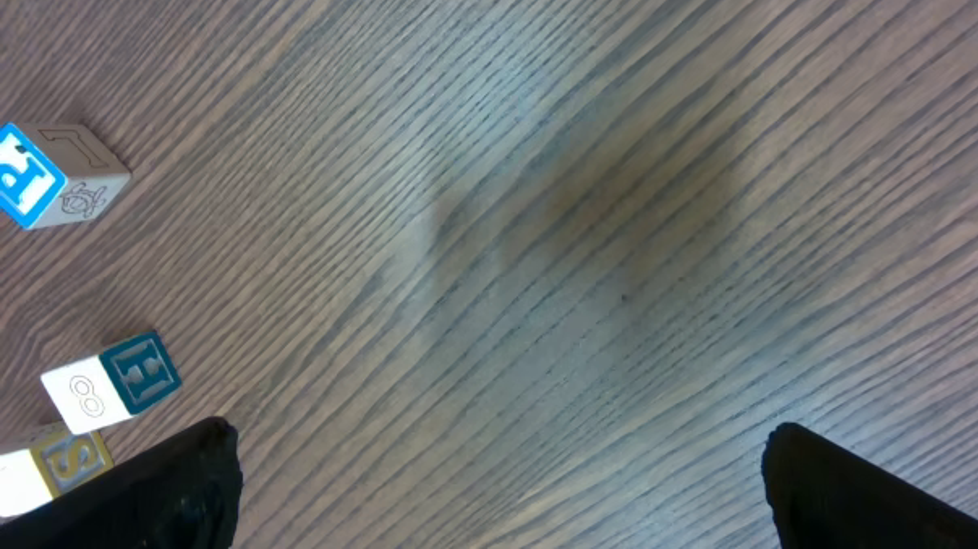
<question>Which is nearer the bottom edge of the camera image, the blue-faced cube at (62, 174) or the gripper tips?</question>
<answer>the gripper tips</answer>
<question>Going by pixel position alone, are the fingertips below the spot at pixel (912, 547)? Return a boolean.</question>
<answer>false</answer>
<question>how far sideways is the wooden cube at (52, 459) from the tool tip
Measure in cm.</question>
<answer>left by 21.2 cm</answer>
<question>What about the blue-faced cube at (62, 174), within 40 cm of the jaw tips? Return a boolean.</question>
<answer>true</answer>
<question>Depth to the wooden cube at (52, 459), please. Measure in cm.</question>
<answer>roughly 23.9 cm</answer>
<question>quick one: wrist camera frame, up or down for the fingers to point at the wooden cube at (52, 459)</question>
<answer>down</answer>
